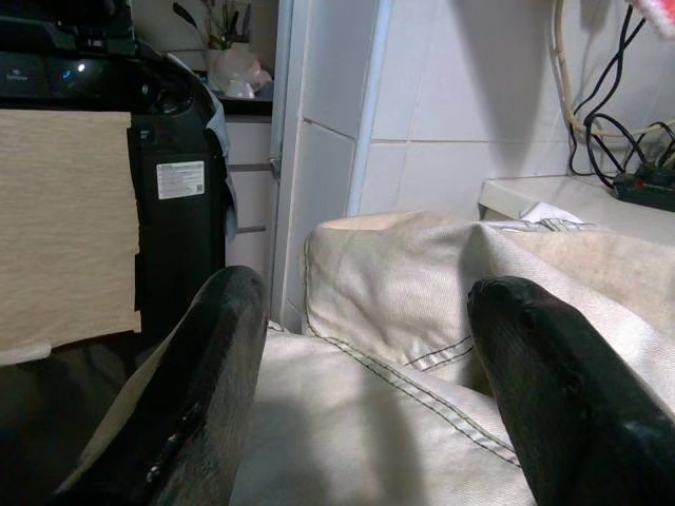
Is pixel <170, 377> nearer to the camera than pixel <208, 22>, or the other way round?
pixel <170, 377>
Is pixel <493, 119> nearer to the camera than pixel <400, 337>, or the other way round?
pixel <400, 337>
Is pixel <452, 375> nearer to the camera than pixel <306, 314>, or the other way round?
pixel <452, 375>
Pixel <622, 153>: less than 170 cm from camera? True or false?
true
